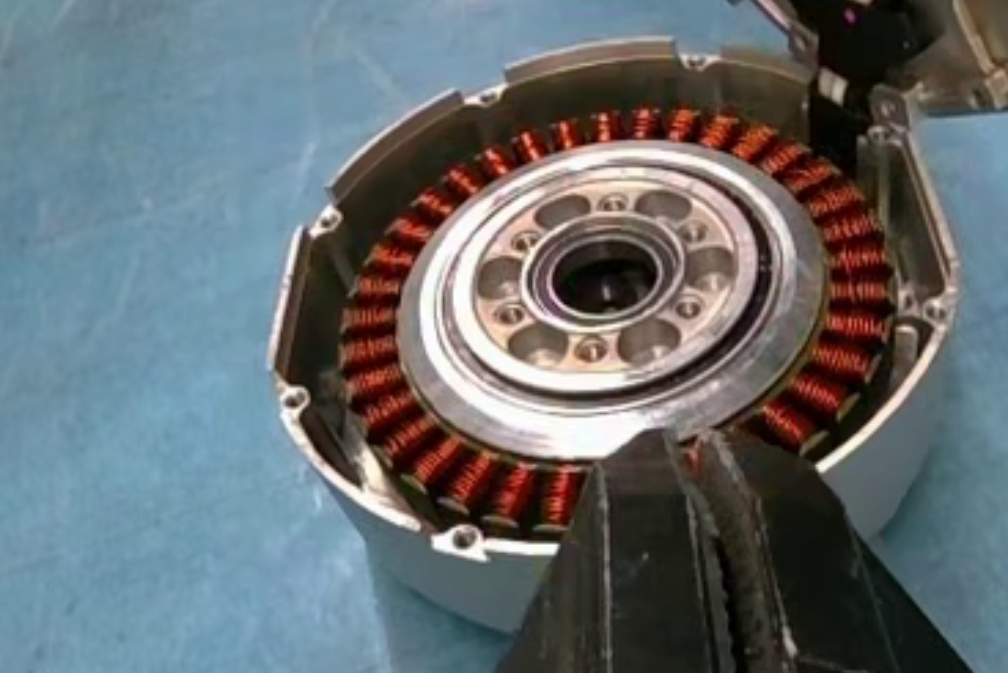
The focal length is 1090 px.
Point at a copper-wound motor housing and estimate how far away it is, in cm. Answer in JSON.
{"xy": [451, 460], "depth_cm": 14.3}
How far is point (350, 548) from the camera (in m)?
0.18
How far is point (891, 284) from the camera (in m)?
0.15
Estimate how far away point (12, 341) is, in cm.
22.3
